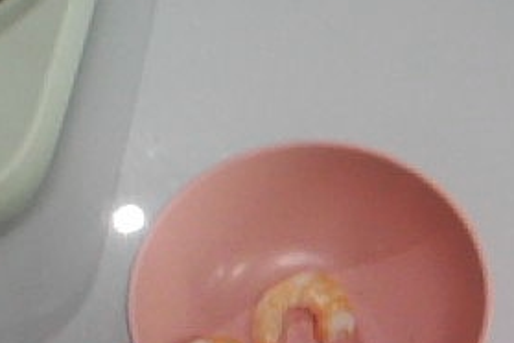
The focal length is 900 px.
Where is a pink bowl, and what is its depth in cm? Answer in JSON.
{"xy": [275, 212], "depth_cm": 38.9}
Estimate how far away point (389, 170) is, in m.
0.371
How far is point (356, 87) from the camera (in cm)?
46.9
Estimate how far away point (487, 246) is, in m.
0.417
